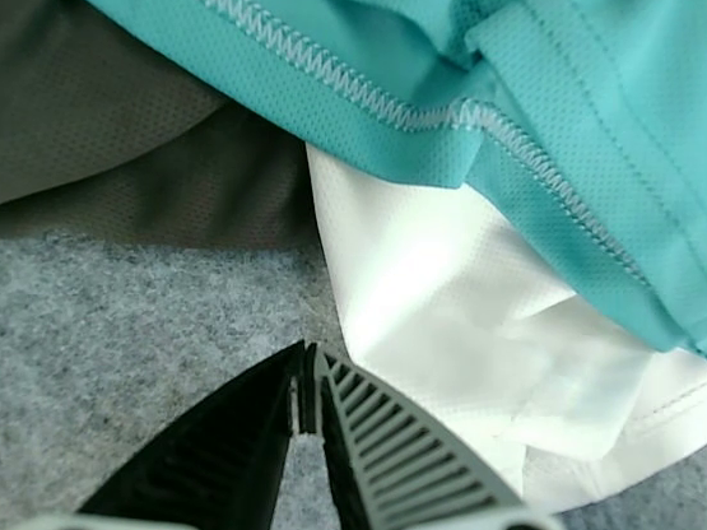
Distance of the teal hem at (465, 71) from the lens?
Options: 169 mm | 109 mm
Answer: 109 mm
I'd like the distance from the camera to the dark cloth at (71, 110).
Options: 208 mm | 107 mm
Answer: 107 mm
How much distance separates the camera from the spot at (390, 236)?
Options: 122 mm | 201 mm | 74 mm
Answer: 122 mm
